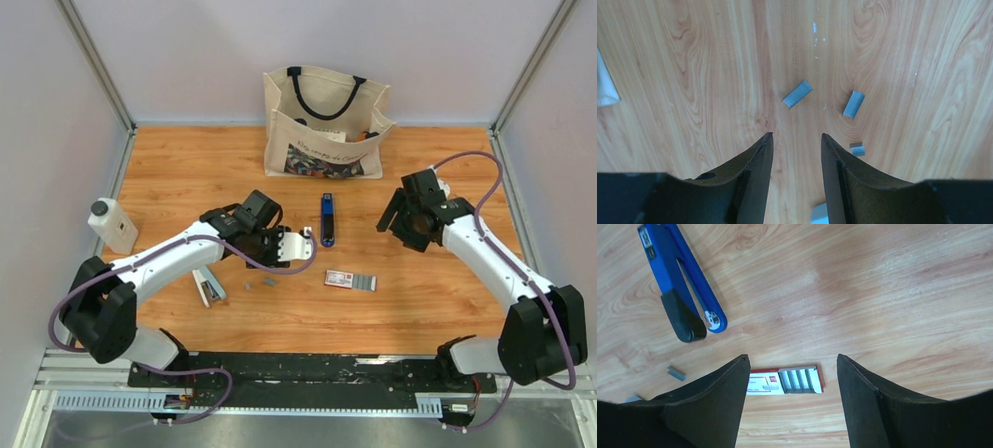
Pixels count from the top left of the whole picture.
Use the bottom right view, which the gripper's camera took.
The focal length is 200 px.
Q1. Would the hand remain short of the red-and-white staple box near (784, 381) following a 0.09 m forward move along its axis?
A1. nope

